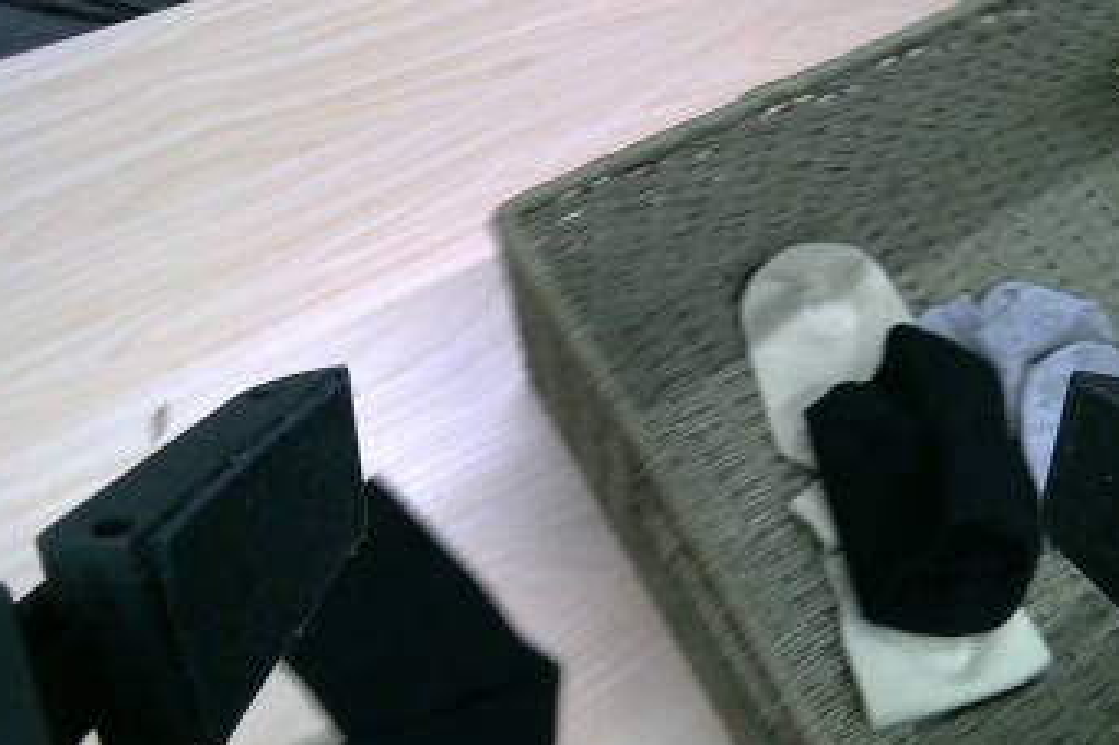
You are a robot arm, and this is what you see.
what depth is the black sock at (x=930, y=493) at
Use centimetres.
Around 25.5 cm.
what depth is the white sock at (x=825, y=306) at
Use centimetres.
Around 33.2 cm.
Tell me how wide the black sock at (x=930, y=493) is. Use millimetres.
Approximately 69 mm.
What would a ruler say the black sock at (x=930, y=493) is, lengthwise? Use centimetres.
Around 11.7 cm long.
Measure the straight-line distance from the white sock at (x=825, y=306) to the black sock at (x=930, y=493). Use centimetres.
Close to 11.0 cm.
